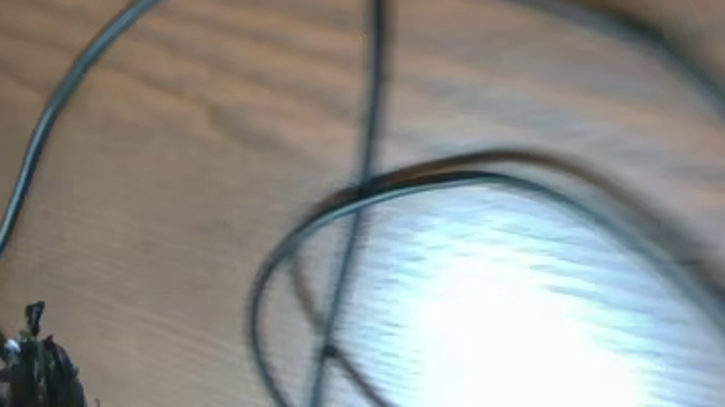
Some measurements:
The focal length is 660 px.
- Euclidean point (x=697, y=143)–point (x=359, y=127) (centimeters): 9.6
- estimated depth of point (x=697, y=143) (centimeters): 16.4
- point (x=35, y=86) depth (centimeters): 26.1
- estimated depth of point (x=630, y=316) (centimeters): 18.6
